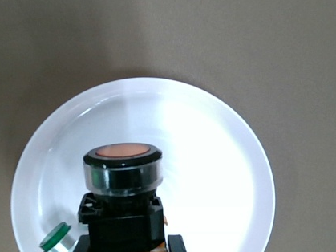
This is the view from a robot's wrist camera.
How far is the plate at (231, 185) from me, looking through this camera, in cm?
23.3 cm
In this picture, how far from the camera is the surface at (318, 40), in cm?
23.1 cm
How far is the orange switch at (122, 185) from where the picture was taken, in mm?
121 mm
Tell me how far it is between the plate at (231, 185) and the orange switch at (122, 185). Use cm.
13.1 cm
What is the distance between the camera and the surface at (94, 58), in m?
0.215 m
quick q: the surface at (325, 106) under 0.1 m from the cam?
no
